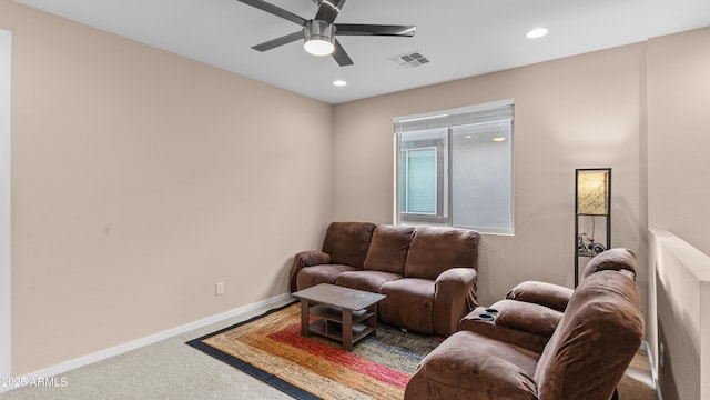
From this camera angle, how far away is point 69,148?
102 inches

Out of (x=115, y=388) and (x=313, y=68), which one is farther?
(x=313, y=68)

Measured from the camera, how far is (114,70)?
9.29 feet

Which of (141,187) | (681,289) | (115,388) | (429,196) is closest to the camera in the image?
(681,289)

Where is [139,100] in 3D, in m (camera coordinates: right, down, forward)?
(-1.93, -0.89, 2.98)

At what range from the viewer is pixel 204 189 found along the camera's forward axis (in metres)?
3.49

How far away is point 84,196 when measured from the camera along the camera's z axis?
8.76 feet

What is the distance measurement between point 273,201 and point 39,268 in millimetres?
2241

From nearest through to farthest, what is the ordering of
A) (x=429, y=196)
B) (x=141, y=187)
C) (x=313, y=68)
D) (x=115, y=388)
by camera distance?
(x=115, y=388), (x=141, y=187), (x=313, y=68), (x=429, y=196)

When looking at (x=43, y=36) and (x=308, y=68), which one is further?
(x=308, y=68)

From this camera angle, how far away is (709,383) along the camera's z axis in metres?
1.12

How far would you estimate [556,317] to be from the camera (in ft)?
7.03

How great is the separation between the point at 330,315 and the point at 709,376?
2509mm

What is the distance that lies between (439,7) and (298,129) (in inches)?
102

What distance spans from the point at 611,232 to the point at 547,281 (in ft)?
2.42

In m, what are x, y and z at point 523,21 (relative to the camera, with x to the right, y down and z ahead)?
(1.31, -1.39, 2.60)

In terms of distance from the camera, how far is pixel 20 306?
236 cm

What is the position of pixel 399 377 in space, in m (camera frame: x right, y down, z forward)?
(0.34, 1.32, 2.49)

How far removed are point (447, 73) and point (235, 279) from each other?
3.33 m

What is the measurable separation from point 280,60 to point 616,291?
3.26 meters

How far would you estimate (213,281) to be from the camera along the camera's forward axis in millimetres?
3559

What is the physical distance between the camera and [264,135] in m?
4.10
